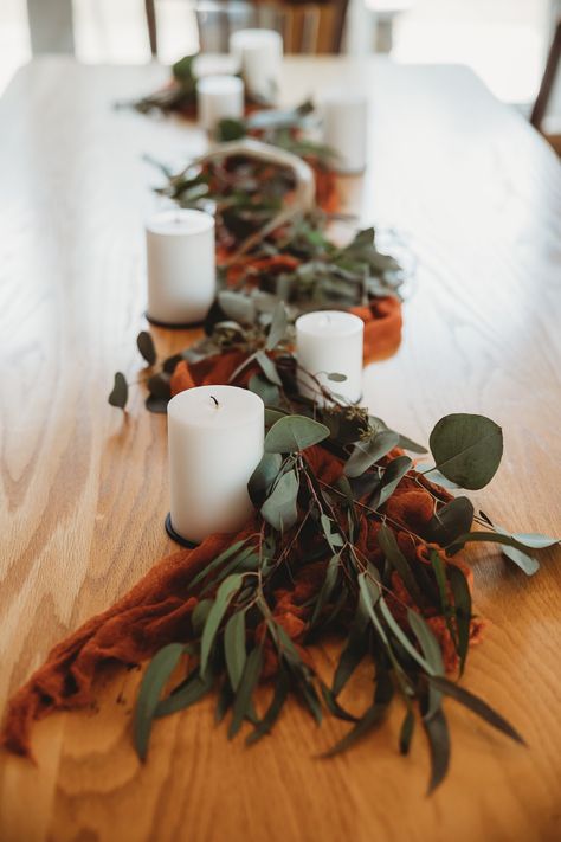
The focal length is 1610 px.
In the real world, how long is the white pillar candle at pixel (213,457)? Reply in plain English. The longest measurement of the white pillar candle at pixel (213,457) is around 0.4 ft.
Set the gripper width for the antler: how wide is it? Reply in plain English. The physical width of the antler comes out to 0.5 ft.
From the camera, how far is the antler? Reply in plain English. The antler lies at roughly 6.3 ft from the camera.
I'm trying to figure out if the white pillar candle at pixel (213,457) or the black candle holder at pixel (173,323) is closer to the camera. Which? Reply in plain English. Looking at the white pillar candle at pixel (213,457) and the black candle holder at pixel (173,323), the camera sits closer to the white pillar candle.
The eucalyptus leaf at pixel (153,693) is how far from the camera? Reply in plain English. The distance between the lens and the eucalyptus leaf at pixel (153,693) is 3.6 ft.
